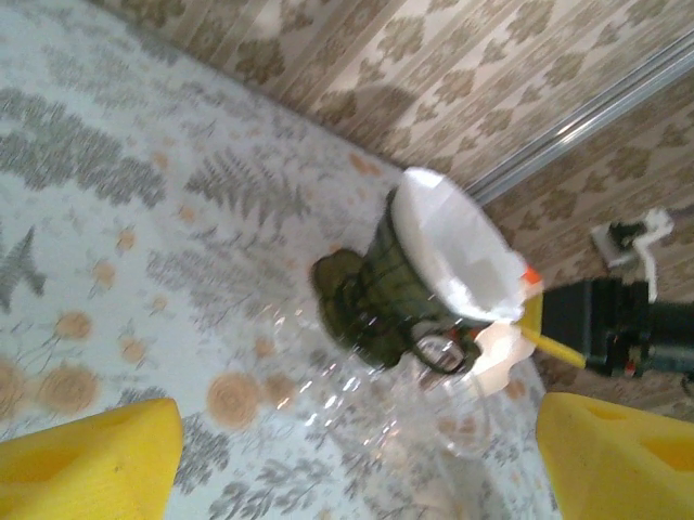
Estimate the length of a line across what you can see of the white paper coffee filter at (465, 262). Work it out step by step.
True size ≈ 10.6 cm
Endpoints: (401, 184), (514, 320)
Apparent size = √((514 − 401)² + (320 − 184)²) = 177 px
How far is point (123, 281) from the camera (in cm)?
29.6
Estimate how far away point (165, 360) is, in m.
0.289
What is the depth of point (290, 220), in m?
0.464
